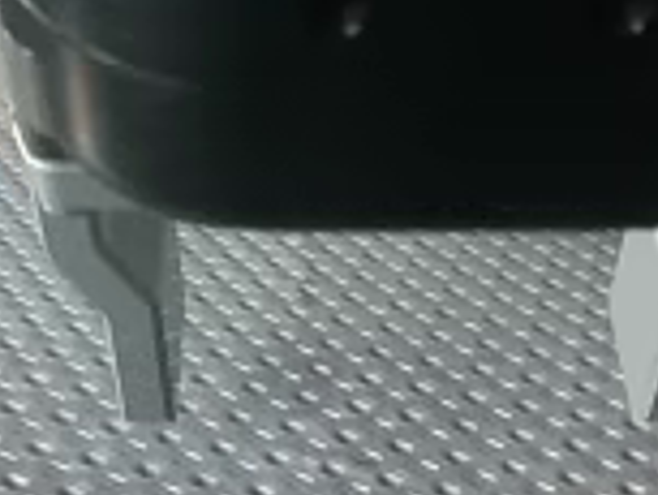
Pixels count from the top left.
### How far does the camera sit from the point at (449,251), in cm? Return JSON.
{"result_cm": 60.7}

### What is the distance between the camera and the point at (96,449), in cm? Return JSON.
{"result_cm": 45.3}

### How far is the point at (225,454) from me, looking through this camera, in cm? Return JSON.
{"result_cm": 45.6}

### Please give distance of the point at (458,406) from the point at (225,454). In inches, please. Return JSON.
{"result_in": 3.7}

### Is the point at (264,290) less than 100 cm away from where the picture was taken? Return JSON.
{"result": true}

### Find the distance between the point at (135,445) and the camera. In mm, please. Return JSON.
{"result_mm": 456}

